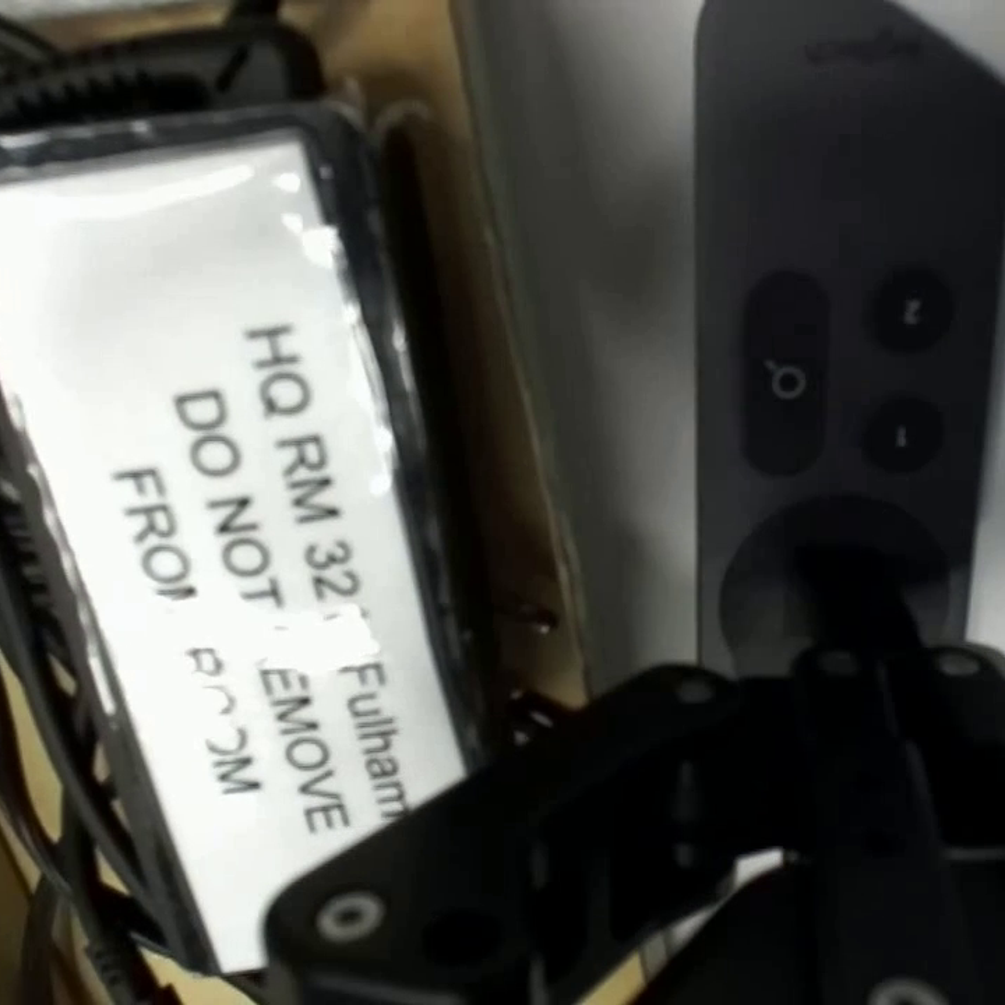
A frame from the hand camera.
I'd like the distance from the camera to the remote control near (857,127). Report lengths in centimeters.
14.4 cm.

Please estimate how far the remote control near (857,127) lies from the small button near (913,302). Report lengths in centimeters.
2.6 cm.

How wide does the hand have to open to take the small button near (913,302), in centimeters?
1.2 cm.

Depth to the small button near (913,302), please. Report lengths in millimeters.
152 mm.

